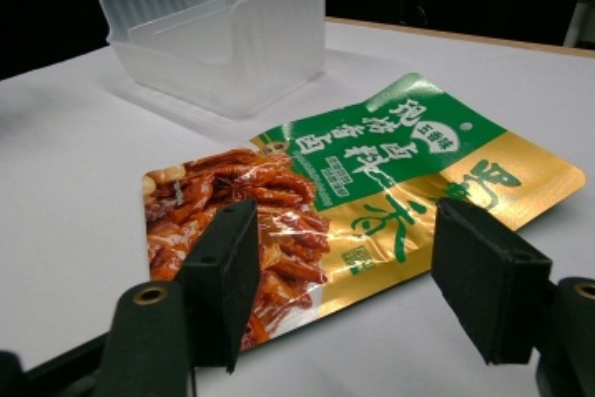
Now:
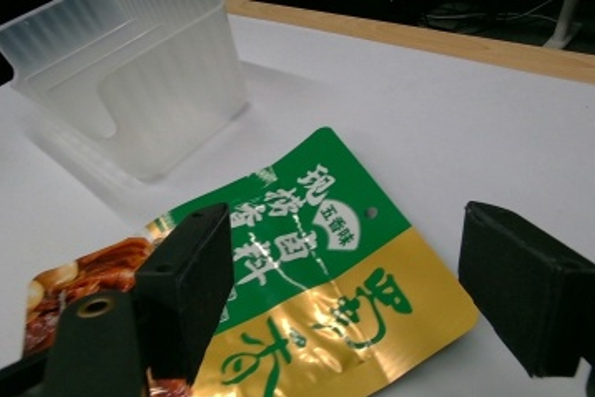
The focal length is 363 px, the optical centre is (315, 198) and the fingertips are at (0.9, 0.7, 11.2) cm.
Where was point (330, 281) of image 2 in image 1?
[438, 172]
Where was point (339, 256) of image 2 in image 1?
[442, 156]
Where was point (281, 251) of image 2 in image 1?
[388, 152]
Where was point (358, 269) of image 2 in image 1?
[462, 163]
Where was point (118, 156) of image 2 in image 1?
[220, 88]
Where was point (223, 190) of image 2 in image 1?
[320, 117]
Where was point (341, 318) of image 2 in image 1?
[453, 195]
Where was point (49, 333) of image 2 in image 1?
[168, 211]
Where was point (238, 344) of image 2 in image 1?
[363, 211]
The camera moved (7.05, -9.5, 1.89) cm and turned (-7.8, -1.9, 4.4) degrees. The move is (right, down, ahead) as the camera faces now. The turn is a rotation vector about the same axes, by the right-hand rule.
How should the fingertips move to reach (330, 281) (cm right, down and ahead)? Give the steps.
Same point in image 1: (438, 172)
Lens distortion: small
With the camera's turn undone = (438, 172) rotated by (7.8, 1.9, -4.4) degrees = (450, 111)
Parallax in y = 111 − 281 = -170 px
Pixels from centre = 111 − 198 = -87 px
Depth = (focal length × move down − pixels from centre × move ahead) ÷ parallax = (363 × (-9.5) − (-87) × 1.89) ÷ (-170) = (-3448.5 − (-164.43)) ÷ (-170) = -3284.07 ÷ (-170) = 19.3 cm
Right of the camera = (x − centre x) × depth ÷ focal length = (330 − 315) × 19.3 ÷ 363 = 0.8 cm
Down from the camera = (y − centre y) × depth ÷ focal length = (281 − 198) × 19.3 ÷ 363 = 4.4 cm
From the fingertips = (right, down, depth) − fingertips = (0.8, 4.4, 19.3) − (0.9, 0.7, 11.2) = (-0.1, 3.7, 8.1) cm
Is that point where the fingertips would close? no
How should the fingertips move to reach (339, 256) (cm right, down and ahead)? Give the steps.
Same point in image 1: (442, 156)
Lens distortion: small
With the camera's turn undone = (442, 156) rotated by (7.8, 1.9, -4.4) degrees = (454, 93)
Parallax in y = 93 − 256 = -163 px
Pixels from centre = 93 − 198 = -105 px
Depth = (focal length × move down − pixels from centre × move ahead) ÷ parallax = (363 × (-9.5) − (-105) × 1.89) ÷ (-163) = (-3448.5 − (-198.45)) ÷ (-163) = -3250.05 ÷ (-163) = 19.9 cm
Right of the camera = (x − centre x) × depth ÷ focal length = (339 − 315) × 19.9 ÷ 363 = 1.3 cm
Down from the camera = (y − centre y) × depth ÷ focal length = (256 − 198) × 19.9 ÷ 363 = 3.2 cm
From the fingertips = (right, down, depth) − fingertips = (1.3, 3.2, 19.9) − (0.9, 0.7, 11.2) = (0.4, 2.5, 8.7) cm
Is that point where the fingertips would close? no
